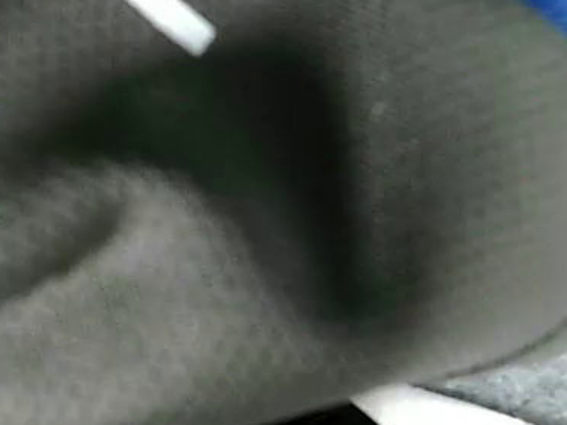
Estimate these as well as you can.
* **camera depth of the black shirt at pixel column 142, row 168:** 68 millimetres
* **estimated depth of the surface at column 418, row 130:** 74 millimetres
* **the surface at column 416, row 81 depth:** 75 millimetres
